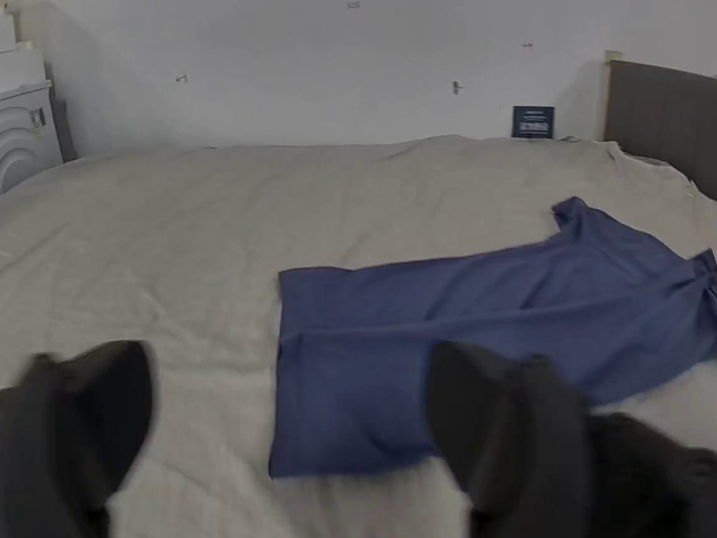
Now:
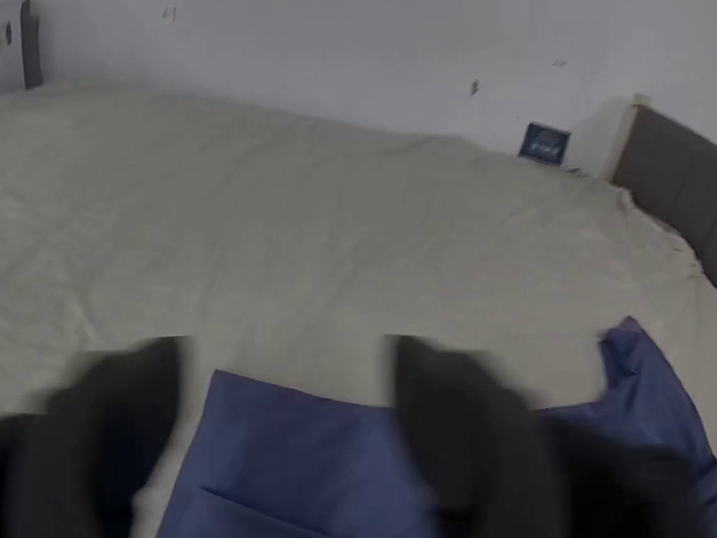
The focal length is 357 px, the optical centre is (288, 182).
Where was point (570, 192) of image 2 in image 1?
[560, 157]
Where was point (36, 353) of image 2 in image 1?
[119, 329]
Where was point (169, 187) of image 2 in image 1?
[207, 212]
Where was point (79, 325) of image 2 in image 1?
[150, 307]
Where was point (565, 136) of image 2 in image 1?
[550, 110]
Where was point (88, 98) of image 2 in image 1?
[124, 161]
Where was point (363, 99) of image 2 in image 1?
[360, 121]
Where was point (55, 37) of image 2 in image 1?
[82, 115]
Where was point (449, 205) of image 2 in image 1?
[441, 187]
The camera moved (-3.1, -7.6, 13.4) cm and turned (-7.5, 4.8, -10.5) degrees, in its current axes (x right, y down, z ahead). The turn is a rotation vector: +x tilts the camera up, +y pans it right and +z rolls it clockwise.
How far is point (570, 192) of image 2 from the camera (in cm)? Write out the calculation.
In image 1: (560, 157)
Lens distortion: too large to triangulate
Estimated depth ≈ 75.7 cm
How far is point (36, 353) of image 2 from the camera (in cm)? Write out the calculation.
In image 1: (119, 329)
Lens distortion: too large to triangulate
Estimated depth ≈ 26.6 cm
